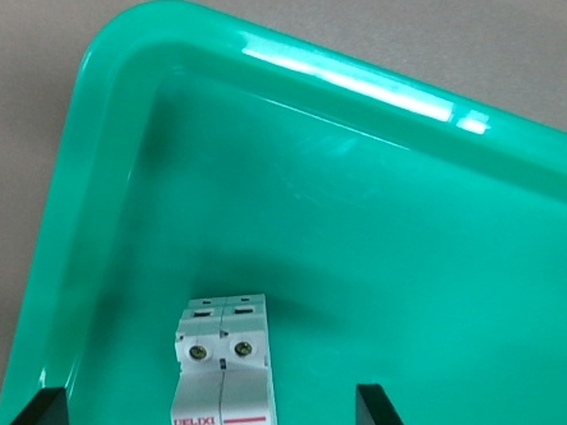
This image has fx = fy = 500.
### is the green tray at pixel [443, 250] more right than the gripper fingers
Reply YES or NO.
YES

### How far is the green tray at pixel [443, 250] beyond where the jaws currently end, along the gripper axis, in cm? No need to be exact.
The green tray at pixel [443, 250] is 6 centimeters ahead.

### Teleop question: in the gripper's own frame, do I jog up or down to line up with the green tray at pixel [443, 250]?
To aim directly at the green tray at pixel [443, 250], the end effector must shift, in its own frame, up.

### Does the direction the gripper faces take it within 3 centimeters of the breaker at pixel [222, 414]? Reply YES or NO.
YES

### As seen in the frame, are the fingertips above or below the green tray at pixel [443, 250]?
In the frame, the fingertips are below the green tray at pixel [443, 250].

